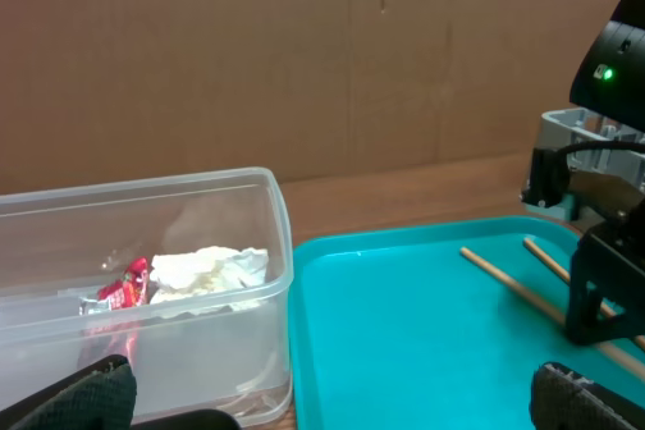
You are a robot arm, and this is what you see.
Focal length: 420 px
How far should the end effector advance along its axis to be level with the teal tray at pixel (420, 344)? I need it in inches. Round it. It's 7 in.
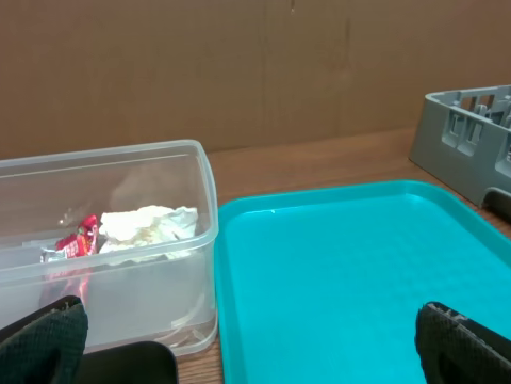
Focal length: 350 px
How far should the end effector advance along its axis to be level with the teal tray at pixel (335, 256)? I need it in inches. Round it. It's 9 in.
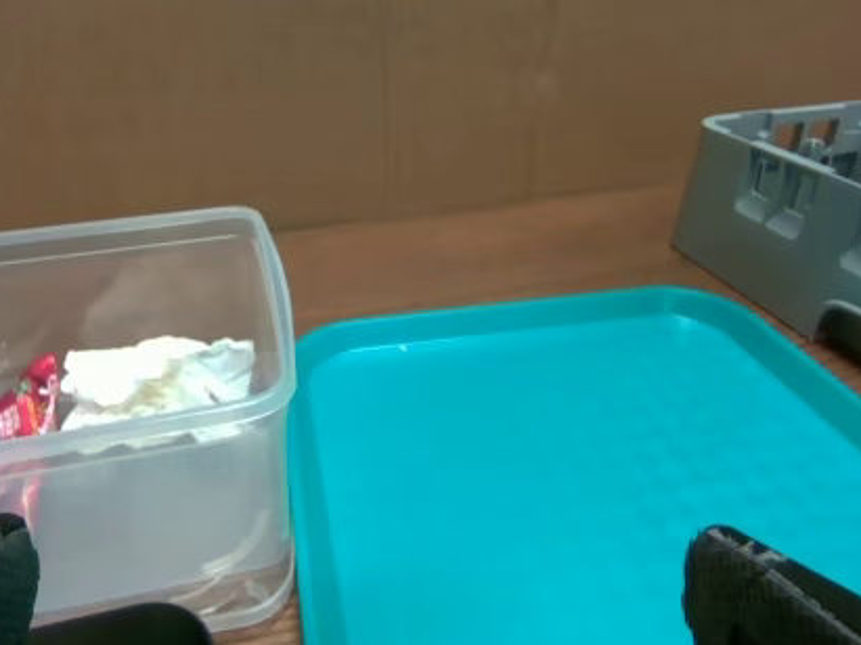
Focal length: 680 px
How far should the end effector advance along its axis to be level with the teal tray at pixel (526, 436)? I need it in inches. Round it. It's 9 in.
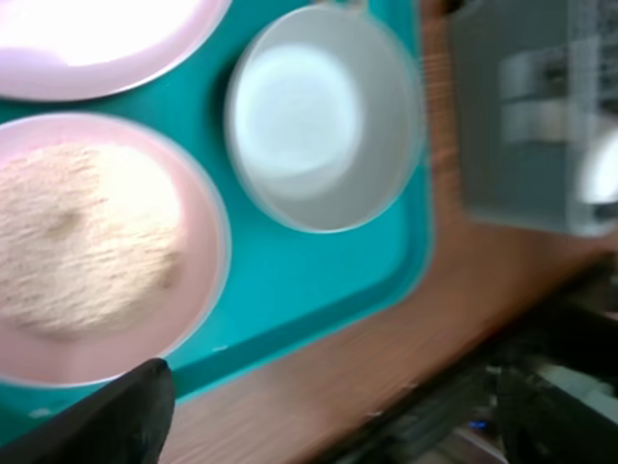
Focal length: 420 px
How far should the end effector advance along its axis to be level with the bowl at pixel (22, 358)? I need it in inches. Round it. It's 3 in.
